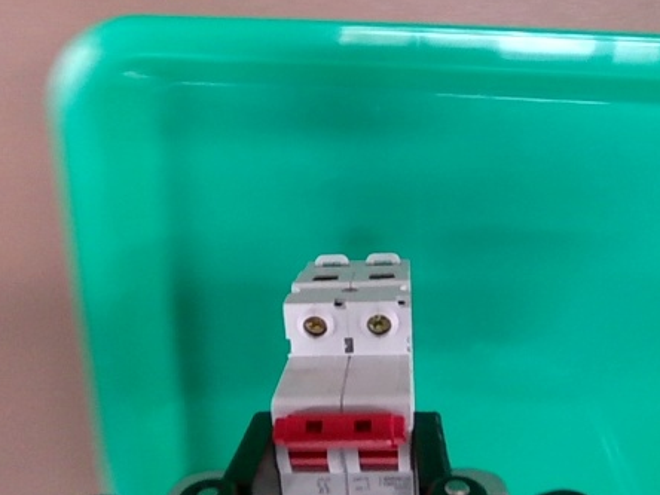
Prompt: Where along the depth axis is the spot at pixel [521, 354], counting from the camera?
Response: 0.246 m

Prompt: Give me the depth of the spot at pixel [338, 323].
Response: 0.161 m

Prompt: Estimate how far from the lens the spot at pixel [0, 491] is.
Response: 0.327 m

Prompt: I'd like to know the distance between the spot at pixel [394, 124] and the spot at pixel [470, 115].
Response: 0.029 m

